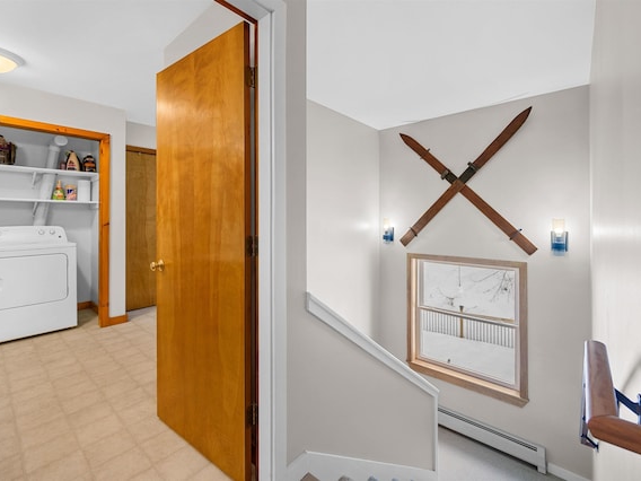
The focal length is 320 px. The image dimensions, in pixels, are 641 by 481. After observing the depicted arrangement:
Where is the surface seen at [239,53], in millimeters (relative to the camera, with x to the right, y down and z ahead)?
(-340, -790, 1374)

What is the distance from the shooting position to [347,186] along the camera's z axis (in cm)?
401

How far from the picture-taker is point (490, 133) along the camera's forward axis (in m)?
3.58

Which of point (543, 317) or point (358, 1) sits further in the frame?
point (543, 317)

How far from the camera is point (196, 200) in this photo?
1.58 metres

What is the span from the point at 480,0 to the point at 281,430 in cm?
249

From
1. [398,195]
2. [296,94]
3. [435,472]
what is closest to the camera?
[296,94]

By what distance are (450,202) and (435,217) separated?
0.26 meters

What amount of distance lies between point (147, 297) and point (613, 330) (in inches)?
178

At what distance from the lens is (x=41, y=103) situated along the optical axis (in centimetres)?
307

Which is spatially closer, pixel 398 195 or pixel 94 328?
pixel 94 328

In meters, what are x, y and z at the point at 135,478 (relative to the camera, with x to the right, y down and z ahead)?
(-0.79, 1.02, 1.41)

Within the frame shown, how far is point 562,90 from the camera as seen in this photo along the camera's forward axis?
3118mm

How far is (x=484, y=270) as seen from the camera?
12.8 feet

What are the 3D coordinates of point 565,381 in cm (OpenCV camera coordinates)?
(247, 141, 318)

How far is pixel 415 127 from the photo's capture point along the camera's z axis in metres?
4.17

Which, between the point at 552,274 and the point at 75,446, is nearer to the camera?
the point at 75,446

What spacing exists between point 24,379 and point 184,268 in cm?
165

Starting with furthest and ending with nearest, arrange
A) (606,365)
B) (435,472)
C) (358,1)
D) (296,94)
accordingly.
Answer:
1. (435,472)
2. (358,1)
3. (296,94)
4. (606,365)

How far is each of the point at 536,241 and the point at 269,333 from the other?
127 inches

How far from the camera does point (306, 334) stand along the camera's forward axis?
1452 mm

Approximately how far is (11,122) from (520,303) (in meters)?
5.25

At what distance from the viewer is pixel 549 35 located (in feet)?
7.27
